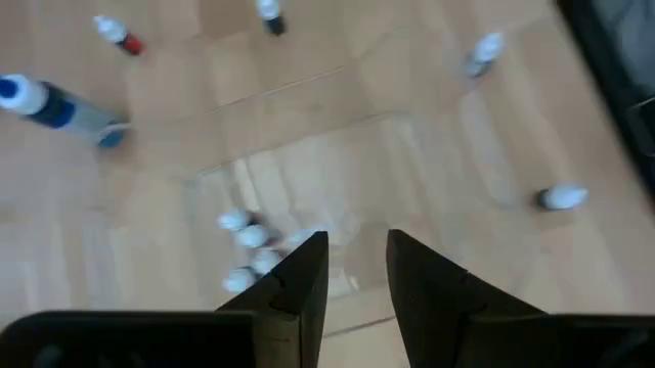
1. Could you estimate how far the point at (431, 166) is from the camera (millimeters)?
Approx. 317 millimeters.
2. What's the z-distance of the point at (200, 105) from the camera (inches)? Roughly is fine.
Approx. 14 inches.
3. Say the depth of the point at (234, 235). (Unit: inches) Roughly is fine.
Approx. 13 inches.
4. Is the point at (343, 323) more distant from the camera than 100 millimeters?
Yes.
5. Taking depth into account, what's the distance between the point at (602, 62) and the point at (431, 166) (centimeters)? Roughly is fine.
Approx. 18 centimeters.
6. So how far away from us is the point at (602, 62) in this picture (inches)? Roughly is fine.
Approx. 12 inches.
